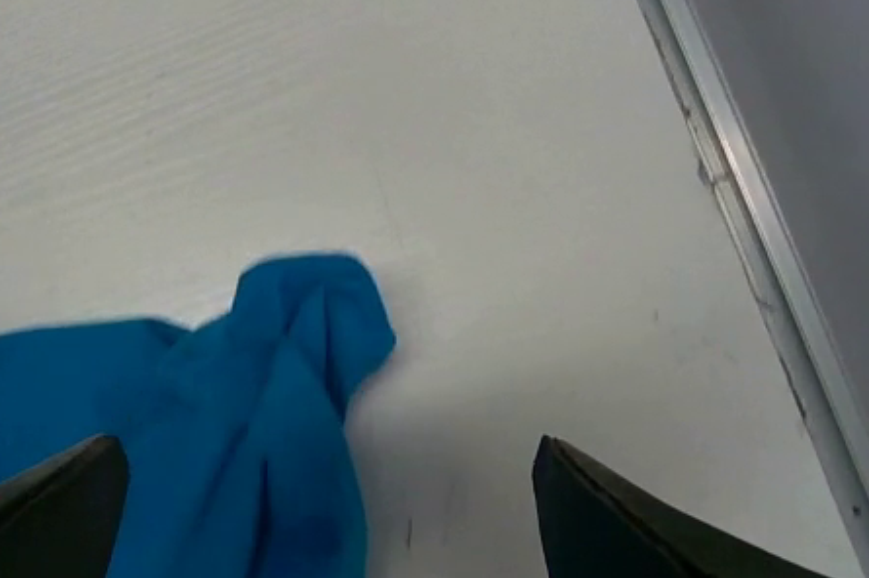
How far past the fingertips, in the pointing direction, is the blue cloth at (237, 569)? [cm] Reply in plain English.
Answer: Roughly 4.1 centimetres ahead of the tips.
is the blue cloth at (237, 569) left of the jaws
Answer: yep
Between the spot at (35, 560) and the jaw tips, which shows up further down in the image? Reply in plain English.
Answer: In the image, the spot at (35, 560) appears further down.
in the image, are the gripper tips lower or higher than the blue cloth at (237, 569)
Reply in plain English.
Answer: In the image, the gripper tips appear higher than the blue cloth at (237, 569).
